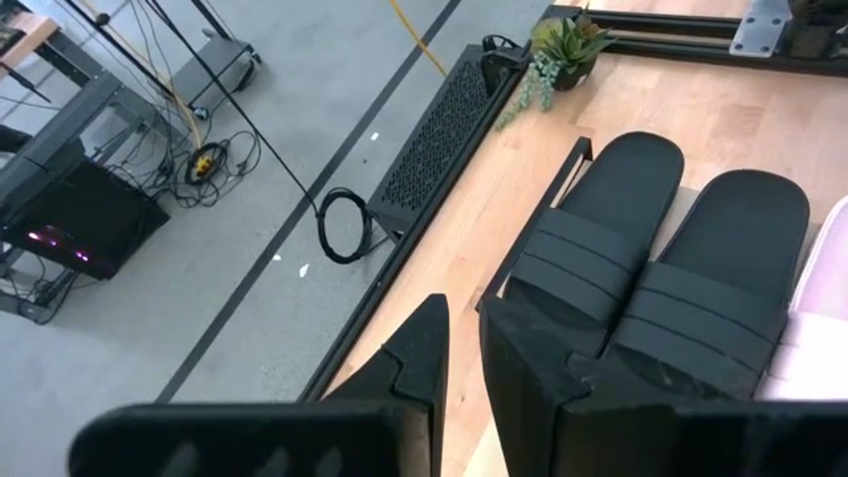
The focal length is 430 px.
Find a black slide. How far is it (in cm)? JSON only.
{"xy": [584, 257], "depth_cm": 32.7}
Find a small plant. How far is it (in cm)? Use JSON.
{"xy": [570, 40], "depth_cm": 61.0}
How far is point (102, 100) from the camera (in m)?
2.074
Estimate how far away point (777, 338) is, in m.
0.265
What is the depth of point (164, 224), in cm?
221.6
